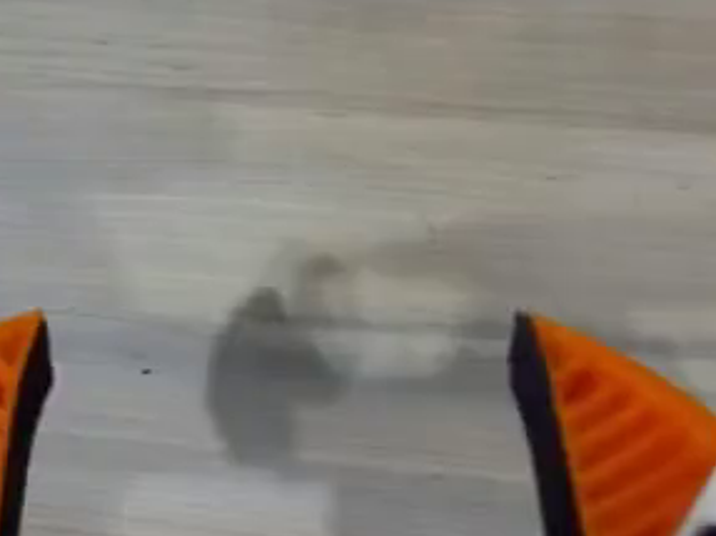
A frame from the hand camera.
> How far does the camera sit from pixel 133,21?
about 38.0 cm
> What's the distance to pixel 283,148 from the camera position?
about 37.9 cm
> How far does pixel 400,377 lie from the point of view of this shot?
about 37.9 cm
